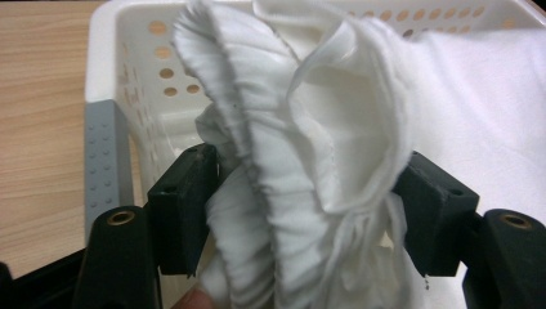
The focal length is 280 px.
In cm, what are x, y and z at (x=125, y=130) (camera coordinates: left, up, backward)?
(5.9, 1.0, -11.1)

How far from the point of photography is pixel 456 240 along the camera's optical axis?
2.63 inches

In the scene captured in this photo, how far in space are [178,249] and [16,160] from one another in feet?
0.57

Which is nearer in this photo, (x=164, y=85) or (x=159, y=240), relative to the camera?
(x=159, y=240)

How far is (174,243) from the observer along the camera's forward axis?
0.221 ft

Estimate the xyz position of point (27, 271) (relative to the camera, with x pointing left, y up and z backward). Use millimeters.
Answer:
(127, -60, -144)

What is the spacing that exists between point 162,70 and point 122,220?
13.1cm

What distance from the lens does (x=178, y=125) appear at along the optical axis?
200 millimetres

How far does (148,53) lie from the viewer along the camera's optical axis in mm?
160

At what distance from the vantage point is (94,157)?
0.311ft

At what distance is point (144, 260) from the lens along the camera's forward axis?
0.05m

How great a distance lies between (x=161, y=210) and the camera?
6.8cm

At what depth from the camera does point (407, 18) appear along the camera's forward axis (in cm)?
20.2

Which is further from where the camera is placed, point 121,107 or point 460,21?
point 460,21

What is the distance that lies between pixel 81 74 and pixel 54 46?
0.127 feet

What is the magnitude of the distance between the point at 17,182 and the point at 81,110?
6.0 centimetres

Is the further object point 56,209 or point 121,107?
point 56,209
